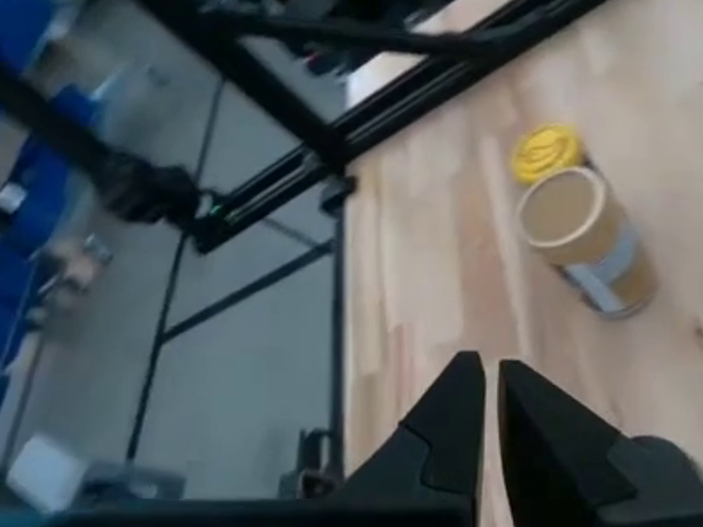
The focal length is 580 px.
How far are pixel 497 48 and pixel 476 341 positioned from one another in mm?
337

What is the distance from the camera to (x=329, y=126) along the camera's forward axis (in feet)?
2.386

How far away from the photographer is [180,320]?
2.754 metres

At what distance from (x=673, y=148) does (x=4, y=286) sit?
3778mm

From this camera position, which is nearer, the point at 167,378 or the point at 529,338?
the point at 529,338

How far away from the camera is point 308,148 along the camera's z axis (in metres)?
0.734

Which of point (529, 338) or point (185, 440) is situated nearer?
point (529, 338)

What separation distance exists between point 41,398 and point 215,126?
5.967ft

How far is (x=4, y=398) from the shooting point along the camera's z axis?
3366 mm

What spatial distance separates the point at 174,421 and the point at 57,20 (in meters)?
3.543

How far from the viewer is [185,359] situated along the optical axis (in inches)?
100.23

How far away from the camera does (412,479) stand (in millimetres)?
60

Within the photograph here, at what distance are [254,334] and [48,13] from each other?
3.377 metres

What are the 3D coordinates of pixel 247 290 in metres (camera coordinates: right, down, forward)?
(-0.420, 0.114, 2.481)

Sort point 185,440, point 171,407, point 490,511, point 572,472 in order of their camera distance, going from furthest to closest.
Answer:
point 171,407, point 185,440, point 490,511, point 572,472

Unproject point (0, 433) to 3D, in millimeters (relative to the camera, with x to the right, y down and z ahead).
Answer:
(-1826, 904, 3282)

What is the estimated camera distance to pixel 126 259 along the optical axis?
11.799 feet

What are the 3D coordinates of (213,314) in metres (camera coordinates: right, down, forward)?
(-0.577, 0.224, 2.571)

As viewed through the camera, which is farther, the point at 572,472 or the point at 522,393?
the point at 522,393

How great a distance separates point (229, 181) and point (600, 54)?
2.737 meters

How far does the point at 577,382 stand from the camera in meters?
0.394

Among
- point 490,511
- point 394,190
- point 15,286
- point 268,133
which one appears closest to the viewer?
point 490,511

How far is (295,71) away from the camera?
302.0 centimetres
